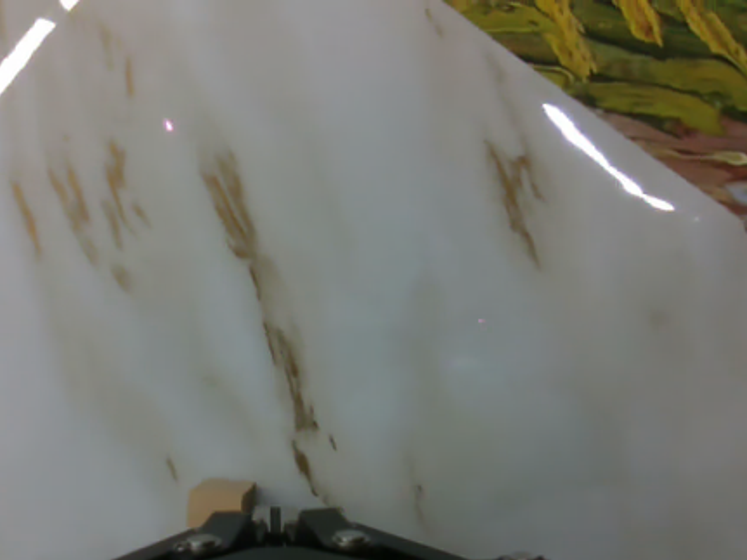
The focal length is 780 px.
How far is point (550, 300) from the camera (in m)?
0.262
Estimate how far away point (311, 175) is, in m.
0.277
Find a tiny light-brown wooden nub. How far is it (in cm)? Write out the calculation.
Location: (220, 494)
Opposite edges: (188, 507), (255, 488)
Span in pixels = √((255 − 188)² + (507 − 488)²) = 70 px
Actual span ≈ 2.3 cm
Depth = focal length × actual span / span in pixels = 780 × 2.3 / 70 = 25.6 cm
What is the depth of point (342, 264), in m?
0.274
